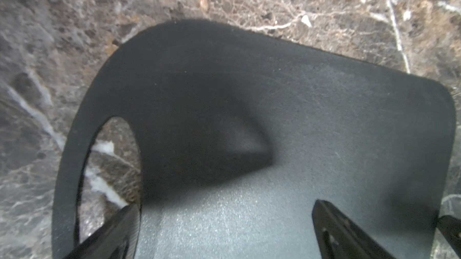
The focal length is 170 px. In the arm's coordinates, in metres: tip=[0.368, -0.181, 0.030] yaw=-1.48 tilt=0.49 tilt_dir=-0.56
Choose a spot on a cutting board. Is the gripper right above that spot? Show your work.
Cutting board: pixel (326, 115)
Spot straight below the gripper: (215, 199)
Error right in the image ≈ 0.083 m
Error up in the image ≈ 0.048 m
Image right, in the arm's axes = (cos(yaw), sin(yaw)) = (cos(-1.48), sin(-1.48)) = (0.091, -0.996)
Image up, in the arm's axes = (-sin(yaw), cos(yaw)) = (0.996, 0.091)
Move = error right × image right + error up × image up = 0.083 × (0.091, -0.996) + 0.048 × (0.996, 0.091) = (0.055, -0.078) m
Goal = tip + move = (0.368, -0.181) + (0.055, -0.078) = (0.423, -0.259) m
Length of the move = √(0.055² + (-0.078)²) = 0.095 m
Lined up (within 0.02 m)? 0.095 ≥ 0.02, so no
